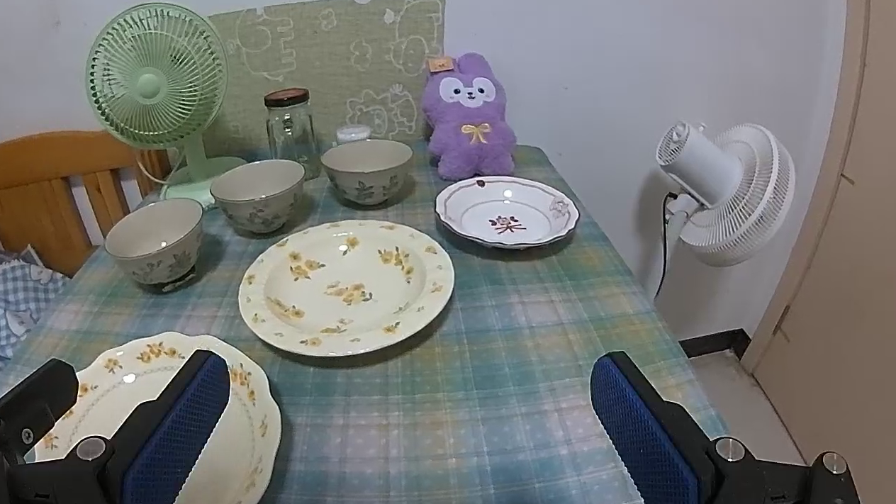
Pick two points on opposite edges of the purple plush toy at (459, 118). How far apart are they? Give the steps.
True span ≈ 12.3 cm
Edge pixels: (429, 123), (505, 111)
Apparent span = √((505 − 429)² + (123 − 111)²) = 77 px
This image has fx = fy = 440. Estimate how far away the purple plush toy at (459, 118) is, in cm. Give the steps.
Distance = focal length × true span ÷ apparent span = 440 × 12.3 ÷ 77 = 70.3 cm
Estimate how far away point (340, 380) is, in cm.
34.2
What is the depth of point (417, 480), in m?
0.262
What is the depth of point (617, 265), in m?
0.461
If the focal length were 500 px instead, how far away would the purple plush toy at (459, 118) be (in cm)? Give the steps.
Distance = focal length × true span ÷ apparent span = 500 × 12.3 ÷ 77 = 79.9 cm
